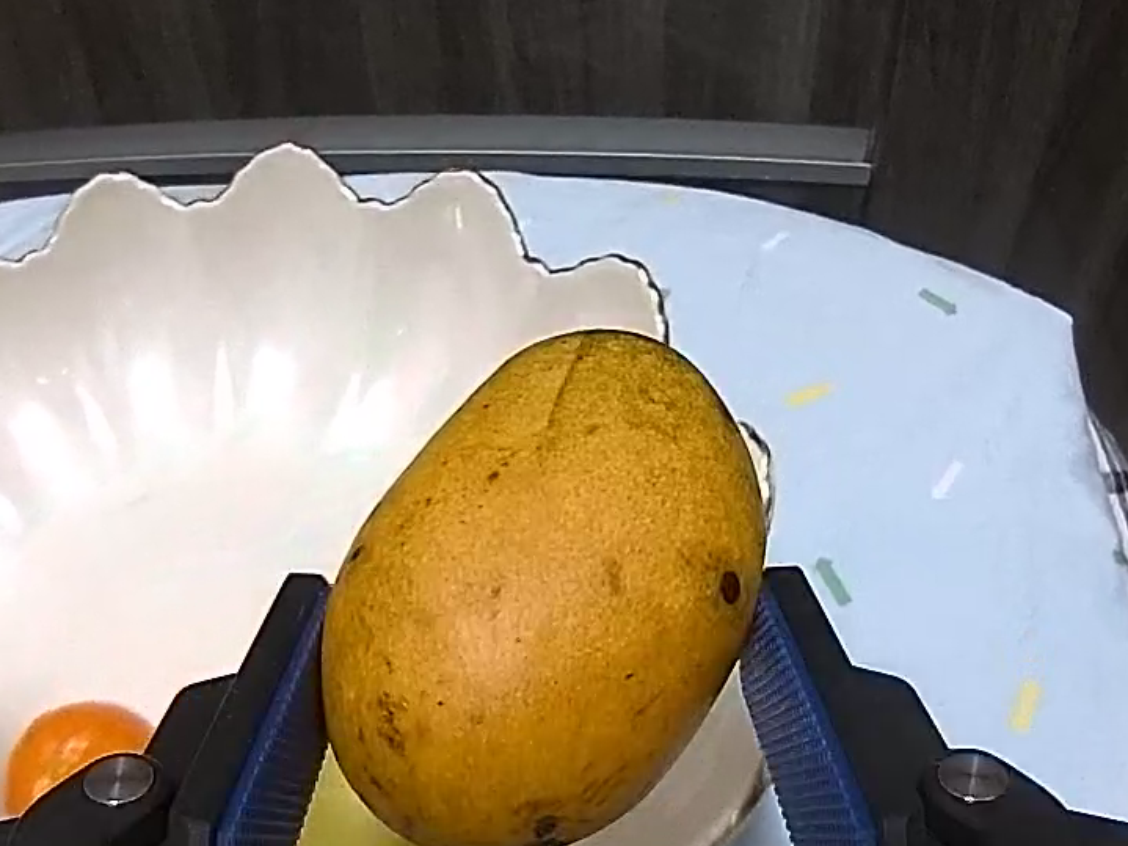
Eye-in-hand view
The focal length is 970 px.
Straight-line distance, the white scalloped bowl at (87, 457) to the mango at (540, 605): 235 mm.
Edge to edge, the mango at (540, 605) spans 46 mm.
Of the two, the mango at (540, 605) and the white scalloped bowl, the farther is the white scalloped bowl.
